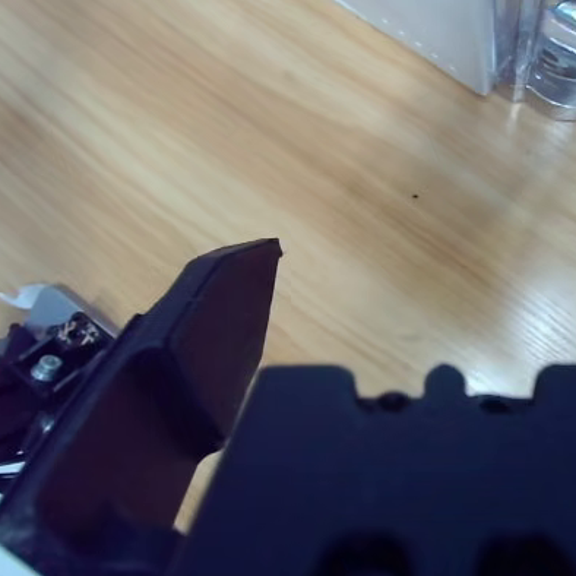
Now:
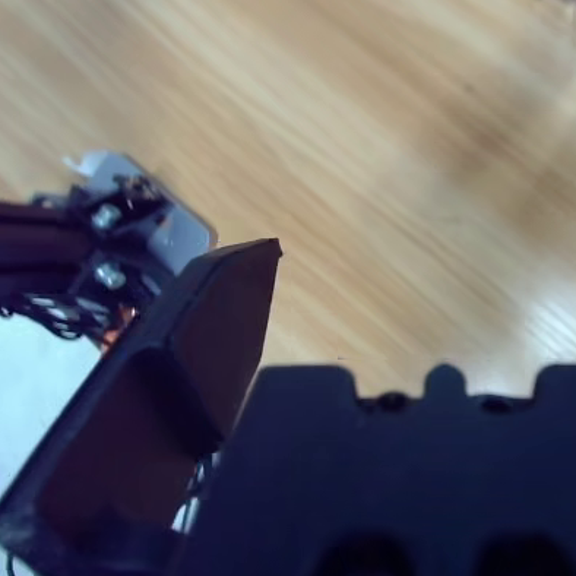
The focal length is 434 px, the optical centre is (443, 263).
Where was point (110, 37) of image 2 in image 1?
[29, 156]
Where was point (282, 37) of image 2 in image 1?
[212, 150]
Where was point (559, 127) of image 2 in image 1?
[514, 237]
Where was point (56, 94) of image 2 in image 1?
out of view
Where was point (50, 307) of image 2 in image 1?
[3, 468]
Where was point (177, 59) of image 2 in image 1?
[103, 178]
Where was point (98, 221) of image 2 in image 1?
[39, 376]
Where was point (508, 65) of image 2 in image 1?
[455, 172]
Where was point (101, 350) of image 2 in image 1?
hidden
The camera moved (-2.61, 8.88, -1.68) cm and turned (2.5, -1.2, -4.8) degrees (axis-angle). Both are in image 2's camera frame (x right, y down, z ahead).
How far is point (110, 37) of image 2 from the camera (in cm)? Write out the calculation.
Same point in image 1: (29, 156)
Lens distortion: too large to triangulate
Depth: about 33.3 cm
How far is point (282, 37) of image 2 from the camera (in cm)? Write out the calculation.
Same point in image 1: (212, 150)
Lens distortion: small
With the camera's turn undone = (212, 150) rotated by (-2.5, 1.2, 4.8) degrees = (235, 153)
Parallax in y = 153 - 37 = 116 px
Pixels from centre = 153 - 263 = -110 px
Depth = (focal length * move down - pixels from centre * move ahead) / parallax = (434 * 8.88 - (-110) * (-1.68)) / 116 = (3853.92 - 184.8) / 116 = 3669.12 / 116 = 31.6 cm
